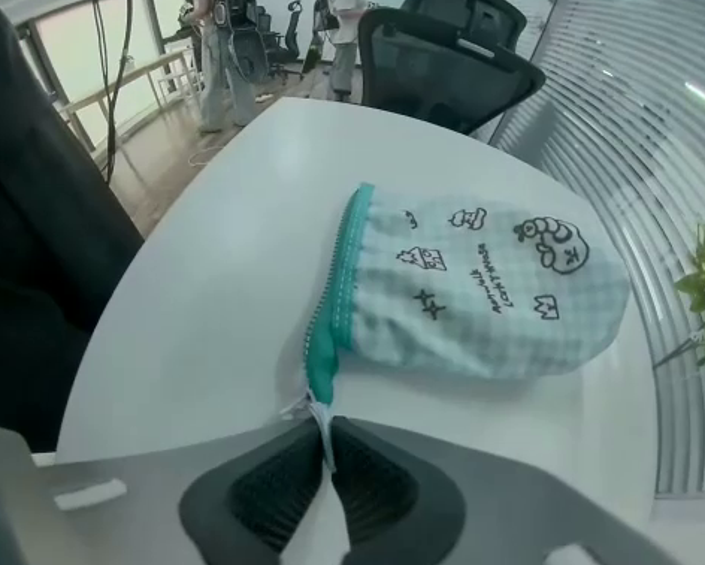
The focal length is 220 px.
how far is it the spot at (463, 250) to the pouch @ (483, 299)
Just about 0.040 m.

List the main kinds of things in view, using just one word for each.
Pouch, table, gripper, chair, blinds, plant, people, floor

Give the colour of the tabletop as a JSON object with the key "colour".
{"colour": "white"}

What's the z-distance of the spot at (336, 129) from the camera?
Close to 0.264 m.

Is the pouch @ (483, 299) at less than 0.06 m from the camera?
nope

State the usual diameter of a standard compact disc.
About 12 centimetres

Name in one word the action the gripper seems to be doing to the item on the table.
Unzipping

